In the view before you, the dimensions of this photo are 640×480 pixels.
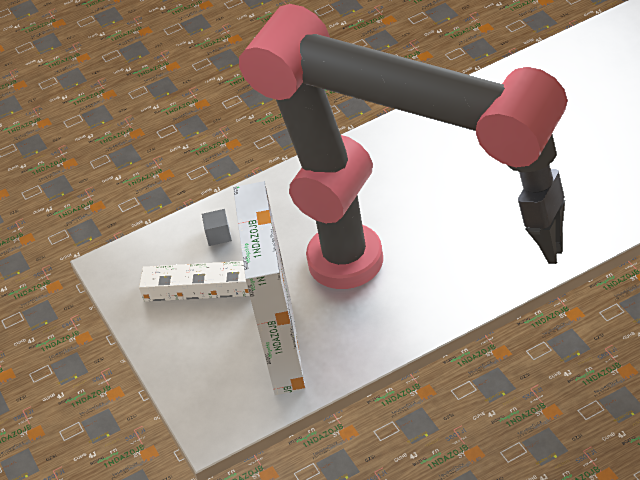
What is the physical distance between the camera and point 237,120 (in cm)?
404.9

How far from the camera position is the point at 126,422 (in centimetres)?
338.1

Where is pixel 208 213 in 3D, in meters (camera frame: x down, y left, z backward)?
(-0.046, 0.194, -2.558)

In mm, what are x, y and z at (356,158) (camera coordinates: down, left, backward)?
(-129, -58, -2328)

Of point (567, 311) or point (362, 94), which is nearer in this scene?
point (362, 94)

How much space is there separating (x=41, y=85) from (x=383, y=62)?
2341mm

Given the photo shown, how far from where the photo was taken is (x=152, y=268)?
2.49 metres

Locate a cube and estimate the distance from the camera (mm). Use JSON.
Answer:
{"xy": [216, 227], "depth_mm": 2532}

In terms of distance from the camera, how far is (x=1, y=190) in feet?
13.06

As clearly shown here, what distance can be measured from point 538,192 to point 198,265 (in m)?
0.64

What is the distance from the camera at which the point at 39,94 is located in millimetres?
4240

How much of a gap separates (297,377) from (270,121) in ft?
5.97

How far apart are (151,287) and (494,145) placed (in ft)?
2.26

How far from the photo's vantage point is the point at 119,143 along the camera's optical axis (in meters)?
4.05

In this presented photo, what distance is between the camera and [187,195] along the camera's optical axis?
3871mm

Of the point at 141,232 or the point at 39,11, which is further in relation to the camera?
the point at 39,11

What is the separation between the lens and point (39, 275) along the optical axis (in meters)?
3.74

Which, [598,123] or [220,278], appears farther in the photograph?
[598,123]
